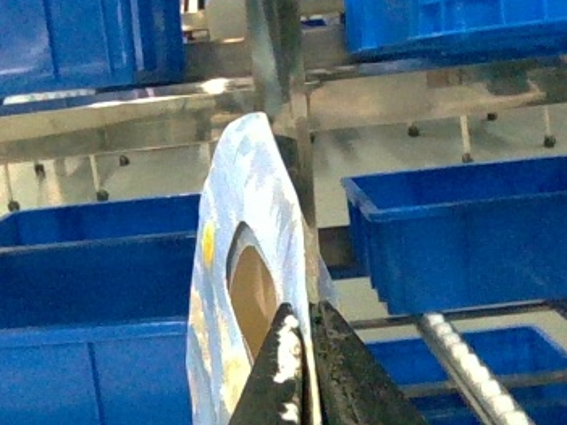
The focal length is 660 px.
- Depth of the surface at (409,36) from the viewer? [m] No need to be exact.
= 0.51
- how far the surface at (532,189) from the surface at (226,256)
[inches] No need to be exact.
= 49
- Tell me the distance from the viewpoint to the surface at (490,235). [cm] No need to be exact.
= 101
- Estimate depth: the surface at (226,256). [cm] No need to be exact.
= 16
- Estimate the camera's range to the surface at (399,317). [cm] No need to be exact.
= 111
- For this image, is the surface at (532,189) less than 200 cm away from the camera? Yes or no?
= yes
